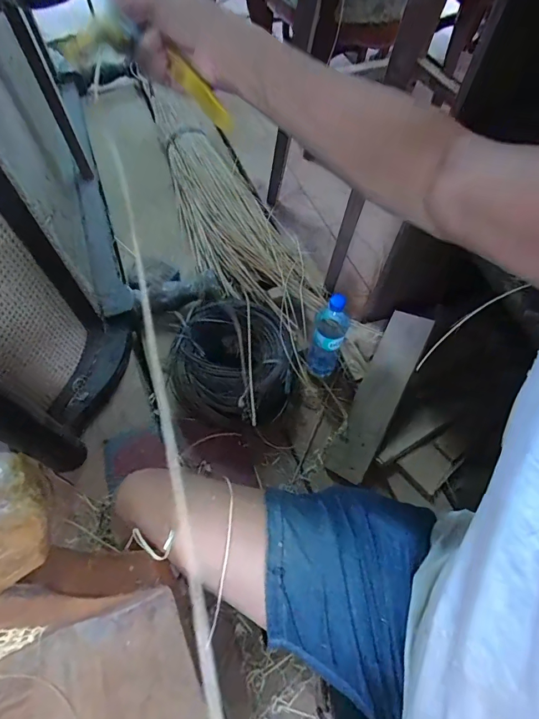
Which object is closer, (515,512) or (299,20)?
(515,512)

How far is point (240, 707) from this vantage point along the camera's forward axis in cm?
70.1

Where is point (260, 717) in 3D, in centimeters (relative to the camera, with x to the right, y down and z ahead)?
(-1.5, 60.9, 69.9)

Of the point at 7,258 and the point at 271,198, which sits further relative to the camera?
the point at 271,198

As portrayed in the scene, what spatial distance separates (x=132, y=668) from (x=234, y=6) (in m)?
1.885

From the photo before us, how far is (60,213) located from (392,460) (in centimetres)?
103.2

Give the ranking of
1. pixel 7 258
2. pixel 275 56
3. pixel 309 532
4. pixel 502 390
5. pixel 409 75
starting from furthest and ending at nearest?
pixel 409 75
pixel 502 390
pixel 7 258
pixel 309 532
pixel 275 56

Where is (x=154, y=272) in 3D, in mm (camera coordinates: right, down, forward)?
(-315, -239, 1122)

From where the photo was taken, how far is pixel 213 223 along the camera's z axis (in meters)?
1.162

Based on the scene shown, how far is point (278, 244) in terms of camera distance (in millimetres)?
1171

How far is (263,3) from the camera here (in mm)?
1322

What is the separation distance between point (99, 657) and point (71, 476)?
0.585 meters

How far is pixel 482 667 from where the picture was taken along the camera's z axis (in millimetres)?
264

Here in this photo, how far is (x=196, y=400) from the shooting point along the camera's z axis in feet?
2.812

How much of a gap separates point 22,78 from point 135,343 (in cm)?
70.3

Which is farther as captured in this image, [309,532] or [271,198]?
[271,198]

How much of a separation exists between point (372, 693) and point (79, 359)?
2.752 feet

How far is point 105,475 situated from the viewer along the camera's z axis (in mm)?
888

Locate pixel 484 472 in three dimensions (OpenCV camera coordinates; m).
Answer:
(0.442, 0.232, 0.843)

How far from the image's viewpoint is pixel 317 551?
418 millimetres

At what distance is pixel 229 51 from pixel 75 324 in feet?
2.444

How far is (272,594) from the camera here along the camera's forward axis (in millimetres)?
412

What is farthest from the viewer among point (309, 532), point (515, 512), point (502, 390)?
point (502, 390)
